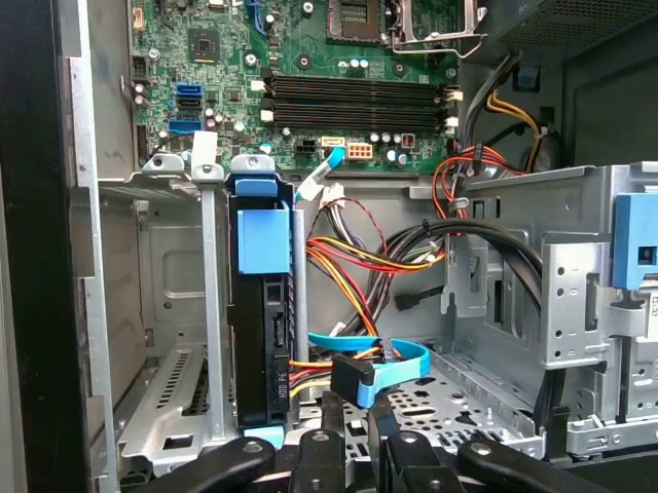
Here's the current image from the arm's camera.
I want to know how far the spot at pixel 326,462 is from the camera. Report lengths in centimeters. It's about 9.5 centimeters away.
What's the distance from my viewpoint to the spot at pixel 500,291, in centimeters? Looks like 30.7 centimeters.
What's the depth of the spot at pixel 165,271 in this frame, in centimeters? Approximately 30.4 centimeters.
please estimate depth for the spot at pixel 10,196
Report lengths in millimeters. The spot at pixel 10,196 sits about 131 millimeters away.
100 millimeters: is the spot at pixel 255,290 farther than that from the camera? yes
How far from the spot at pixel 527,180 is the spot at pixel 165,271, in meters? Just about 0.256 meters.
